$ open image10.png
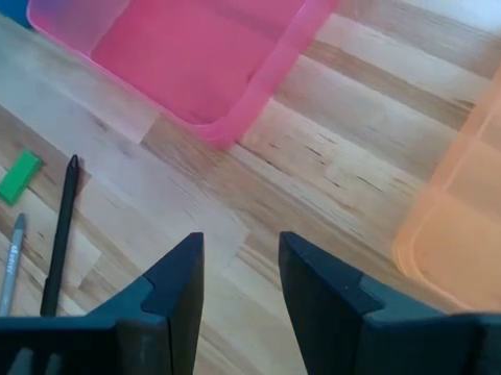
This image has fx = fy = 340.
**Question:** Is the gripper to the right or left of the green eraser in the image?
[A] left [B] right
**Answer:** [B] right

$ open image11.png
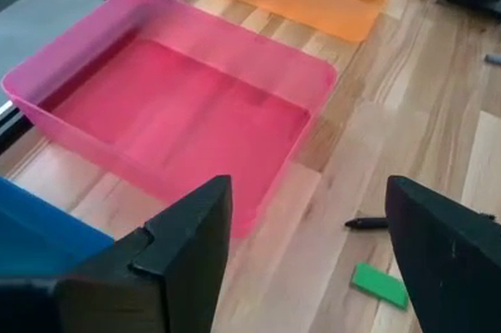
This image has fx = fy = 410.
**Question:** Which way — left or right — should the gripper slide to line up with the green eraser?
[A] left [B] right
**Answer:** [B] right

